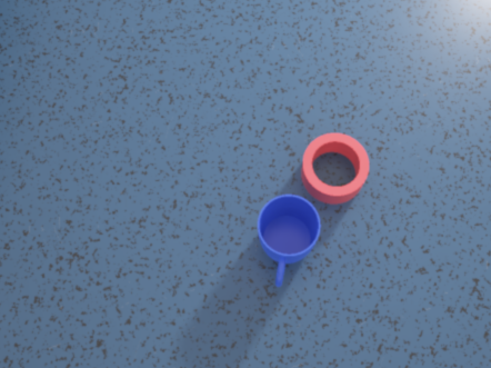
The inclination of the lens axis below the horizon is 73 degrees.
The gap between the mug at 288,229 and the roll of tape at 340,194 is 3.7cm.
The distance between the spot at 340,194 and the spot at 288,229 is 10.2cm.
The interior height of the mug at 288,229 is 9.3cm.
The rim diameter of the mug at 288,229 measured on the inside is 8.6cm.
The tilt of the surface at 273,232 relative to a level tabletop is 0 degrees.
